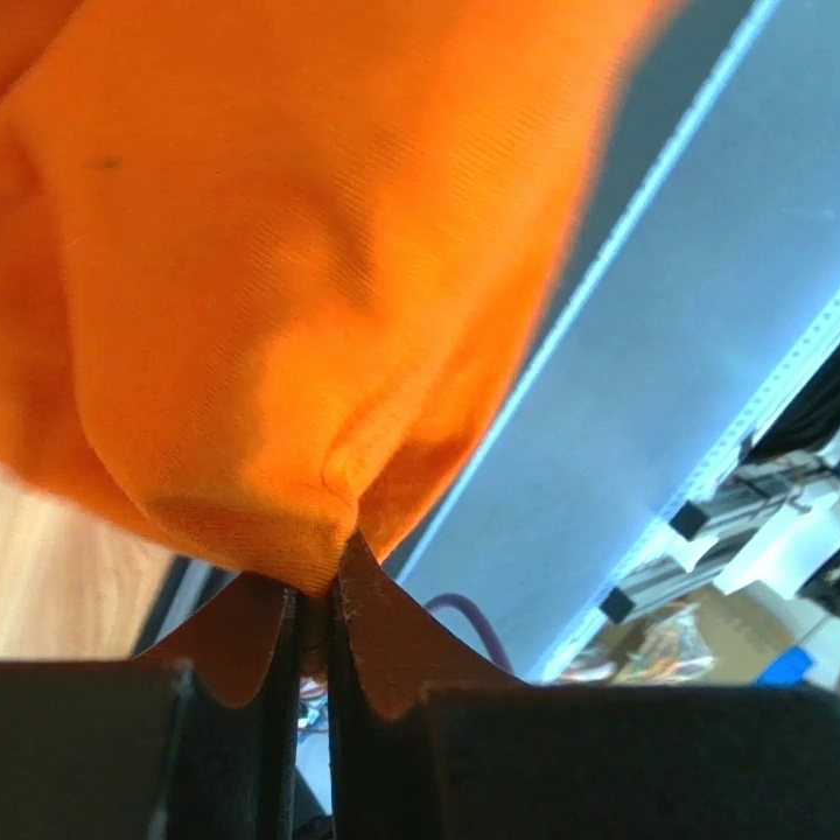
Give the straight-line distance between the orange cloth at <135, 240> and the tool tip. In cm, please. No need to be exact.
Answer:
7 centimetres, roughly.
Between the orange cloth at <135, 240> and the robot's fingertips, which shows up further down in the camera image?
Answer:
The robot's fingertips are further down in the camera image.
